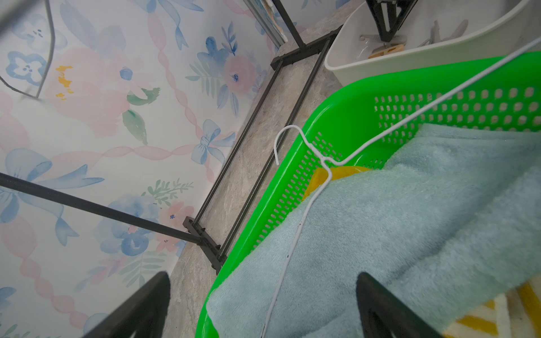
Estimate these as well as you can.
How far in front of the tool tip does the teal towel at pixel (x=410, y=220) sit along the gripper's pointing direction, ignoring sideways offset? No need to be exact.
51 mm.
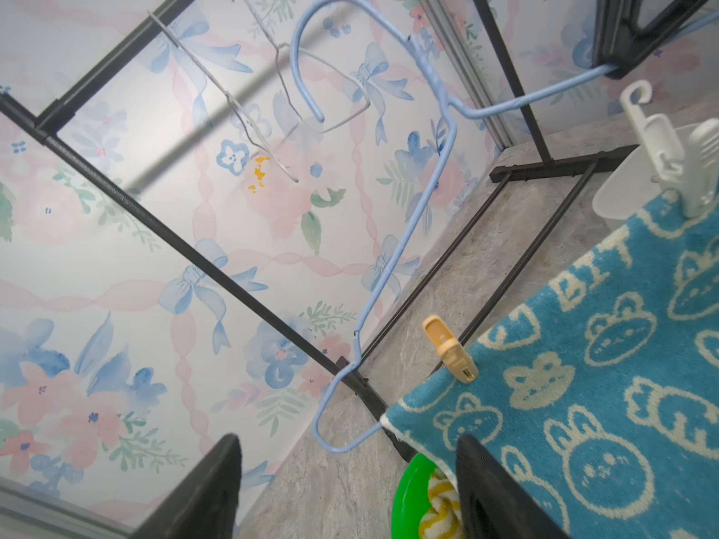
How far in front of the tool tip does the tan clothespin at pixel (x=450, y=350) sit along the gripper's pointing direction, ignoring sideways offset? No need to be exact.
77 mm.
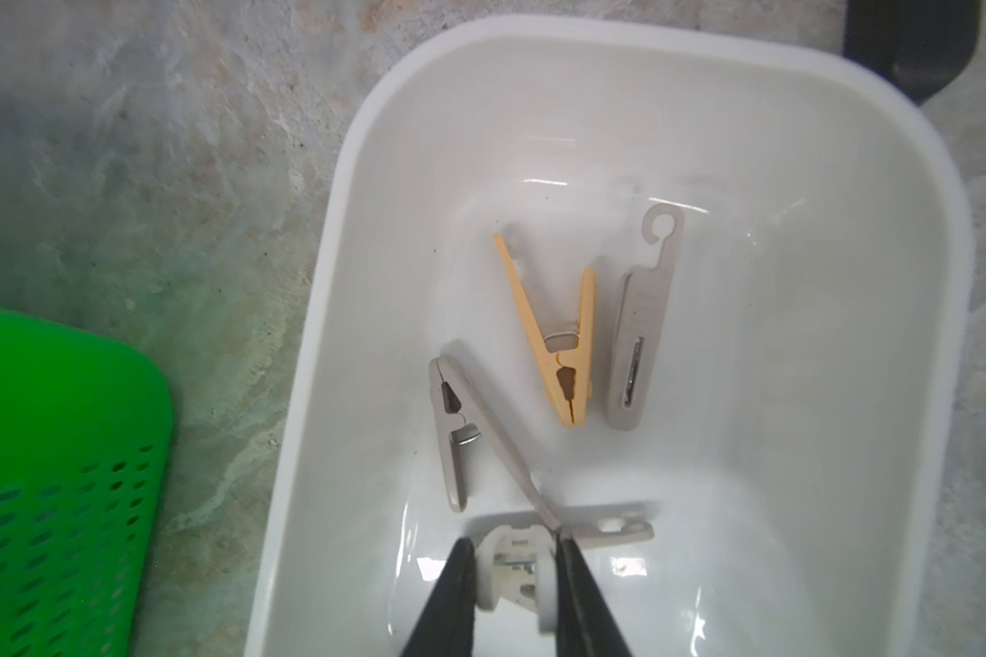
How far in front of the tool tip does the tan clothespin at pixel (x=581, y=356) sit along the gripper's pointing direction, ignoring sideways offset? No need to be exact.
71 mm.
